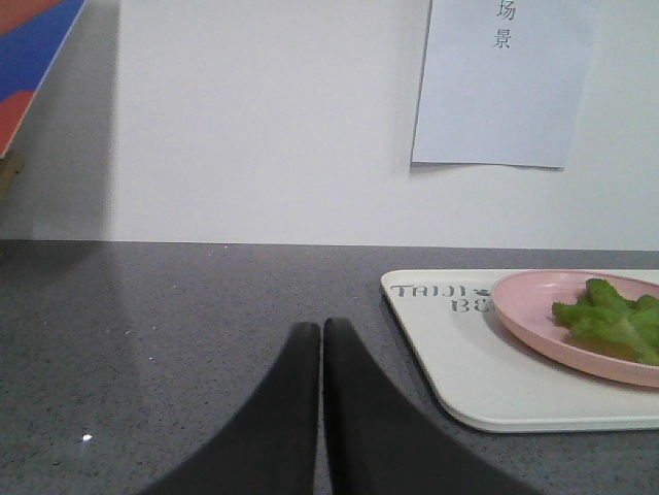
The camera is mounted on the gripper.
[request] which is deeper the point at (446,168) or the tray at pixel (462,362)
A: the point at (446,168) B: the tray at pixel (462,362)
[reply] A
[request] the point at (358,321) vs the point at (596,208), which is further away
A: the point at (596,208) B: the point at (358,321)
[reply] A
[request] What's the as-the-crow-flies distance from the tray at pixel (462,362) to the point at (596,208)?
A: 78.8 in B: 16.7 in C: 7.7 in D: 36.3 in
[reply] B
[request] how far between the point at (610,36) and the point at (358,321)
A: 146.9 in B: 38.0 in C: 19.3 in D: 74.7 in
[reply] C
[request] Check whether the distance from the camera to the point at (226,189) is below 46 in.
A: No B: Yes
[reply] B
[request] Guess how far the point at (246,152) is from the lens.
A: 8.5 in B: 14.9 in C: 26.3 in D: 4.8 in
[reply] C
[request] What's the range from the camera to the point at (600,165)?
A: 26.8 in B: 46.6 in C: 15.5 in
[reply] A
